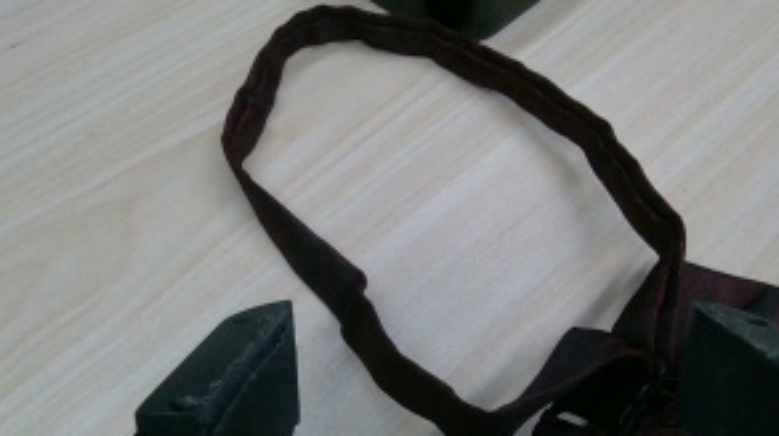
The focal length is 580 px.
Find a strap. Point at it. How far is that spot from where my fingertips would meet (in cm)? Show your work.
Where the fingertips would meet: pixel (488, 341), depth ≈ 11.4 cm
Strap: pixel (588, 349), depth ≈ 11.4 cm
Forward = object depth − fingertip depth = 11.4 − 11.4 = 0.0 cm
Right of the fingertips ≈ 2.0 cm
Down from the fingertips ≈ 0.2 cm
Straight-line distance = √(forward² + right² + down²) = √(0.0² + 2.0² + 0.2²) = 2.0 cm
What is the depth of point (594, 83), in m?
0.200
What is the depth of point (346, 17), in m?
0.200
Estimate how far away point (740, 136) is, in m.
0.188
